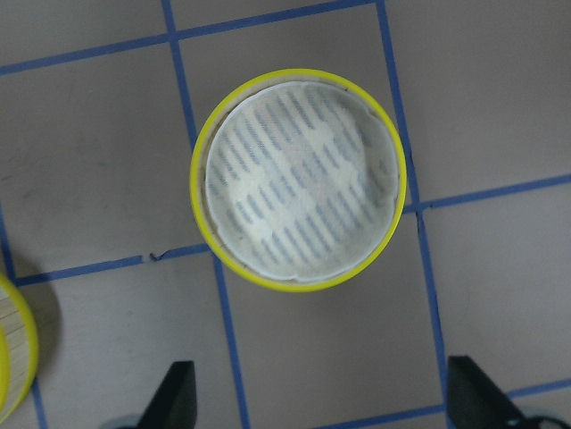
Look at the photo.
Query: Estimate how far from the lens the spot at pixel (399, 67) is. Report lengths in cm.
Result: 47.1 centimetres.
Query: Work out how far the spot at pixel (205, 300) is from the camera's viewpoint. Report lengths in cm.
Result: 48.5 centimetres.
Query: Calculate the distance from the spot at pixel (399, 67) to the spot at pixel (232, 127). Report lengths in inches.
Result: 8.0 inches.
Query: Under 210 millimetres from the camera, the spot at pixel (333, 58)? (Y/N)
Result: N.
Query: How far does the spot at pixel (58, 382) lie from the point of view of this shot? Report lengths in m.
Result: 0.487 metres.
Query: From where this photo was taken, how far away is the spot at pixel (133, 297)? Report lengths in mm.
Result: 483 millimetres.
